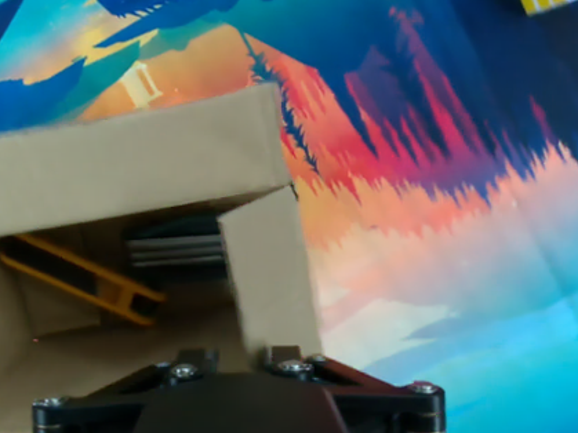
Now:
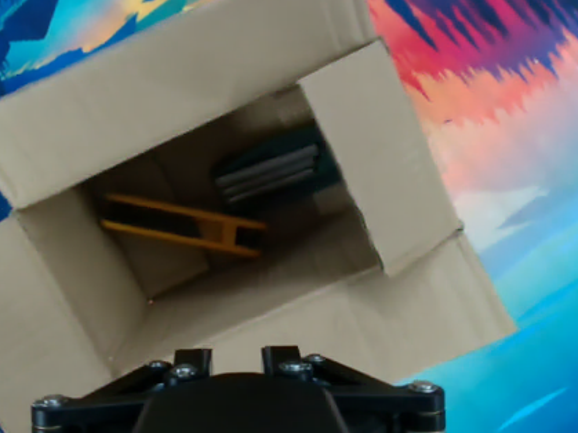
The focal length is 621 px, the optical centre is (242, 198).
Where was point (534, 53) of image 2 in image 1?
[472, 179]
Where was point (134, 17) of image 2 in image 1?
[82, 60]
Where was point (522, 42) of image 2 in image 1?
[462, 166]
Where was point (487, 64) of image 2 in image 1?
[424, 181]
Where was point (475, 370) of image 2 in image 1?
out of view
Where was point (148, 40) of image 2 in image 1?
[49, 137]
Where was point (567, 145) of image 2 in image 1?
[486, 275]
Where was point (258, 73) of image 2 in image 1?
[162, 186]
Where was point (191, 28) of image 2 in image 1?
[96, 133]
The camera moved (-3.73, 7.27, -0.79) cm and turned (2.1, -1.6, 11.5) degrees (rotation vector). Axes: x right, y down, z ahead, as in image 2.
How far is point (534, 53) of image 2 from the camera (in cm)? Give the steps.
Match in image 1: (472, 179)
Lens distortion: small
Without the rotation = (472, 179) rotated by (-2.1, 1.6, -11.5) degrees = (485, 154)
Parallax in y = 154 - 53 = 101 px
Pixels from centre = 154 - 198 = -44 px
Depth = (focal length × move down - pixels from centre × move ahead) / parallax = (621 × 7.27 - (-44) × (-0.79)) / 101 = (4514.67 - 34.76) / 101 = 4479.91 / 101 = 44.4 cm
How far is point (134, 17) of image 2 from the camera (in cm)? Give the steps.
Match in image 1: (82, 60)
Lens distortion: small
Without the rotation = (82, 60) rotated by (-2.1, 1.6, -11.5) degrees = (80, 117)
Parallax in y = 117 - 17 = 100 px
Pixels from centre = 117 - 198 = -81 px
Depth = (focal length × move down - pixels from centre × move ahead) / parallax = (621 × 7.27 - (-81) × (-0.79)) / 100 = (4514.67 - 63.99) / 100 = 4450.68 / 100 = 44.5 cm
